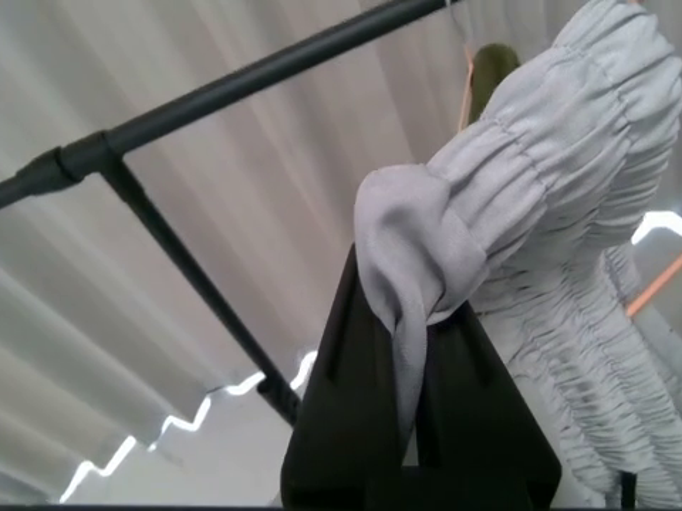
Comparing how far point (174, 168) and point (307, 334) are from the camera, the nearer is point (174, 168).
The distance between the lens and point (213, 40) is 90 cm.
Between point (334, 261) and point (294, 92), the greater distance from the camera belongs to point (334, 261).
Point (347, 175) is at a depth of 118 cm.
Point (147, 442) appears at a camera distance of 157 cm.
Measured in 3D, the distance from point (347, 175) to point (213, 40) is 45 cm.
